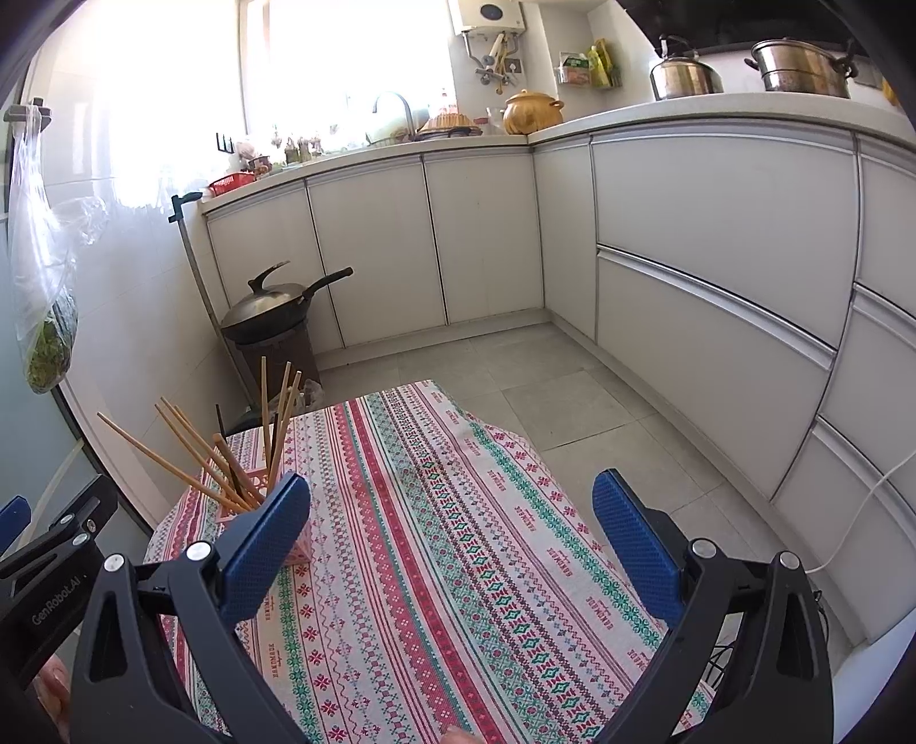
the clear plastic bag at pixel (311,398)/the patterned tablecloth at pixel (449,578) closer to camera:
the patterned tablecloth
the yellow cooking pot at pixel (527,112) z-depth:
37.0 inches
